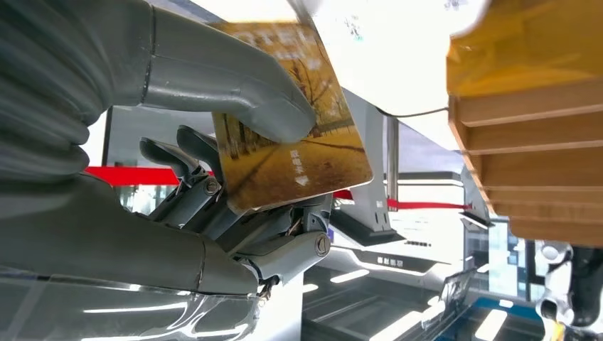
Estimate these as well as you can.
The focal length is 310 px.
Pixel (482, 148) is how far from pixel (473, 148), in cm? 0.7
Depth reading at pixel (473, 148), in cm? 21.2
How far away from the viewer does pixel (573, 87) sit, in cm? 15.3
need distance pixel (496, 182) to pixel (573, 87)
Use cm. 9.5
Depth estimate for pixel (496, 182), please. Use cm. 23.2
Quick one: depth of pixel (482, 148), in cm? 20.6
